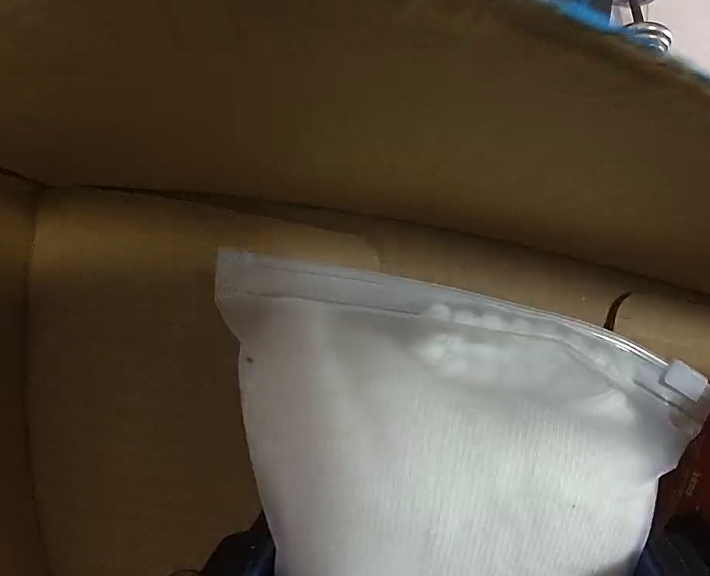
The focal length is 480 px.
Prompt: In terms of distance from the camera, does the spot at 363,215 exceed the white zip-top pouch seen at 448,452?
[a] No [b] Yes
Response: [b] Yes

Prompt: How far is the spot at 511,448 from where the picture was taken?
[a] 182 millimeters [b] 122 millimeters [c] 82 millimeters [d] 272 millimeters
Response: [c] 82 millimeters

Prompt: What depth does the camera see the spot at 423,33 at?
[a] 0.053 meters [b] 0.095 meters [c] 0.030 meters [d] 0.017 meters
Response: [a] 0.053 meters

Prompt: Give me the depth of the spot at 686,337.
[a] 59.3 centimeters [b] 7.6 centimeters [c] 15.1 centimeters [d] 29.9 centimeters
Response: [c] 15.1 centimeters

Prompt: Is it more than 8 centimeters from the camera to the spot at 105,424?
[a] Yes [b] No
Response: [a] Yes

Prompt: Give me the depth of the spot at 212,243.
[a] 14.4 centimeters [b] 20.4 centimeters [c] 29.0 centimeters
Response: [a] 14.4 centimeters

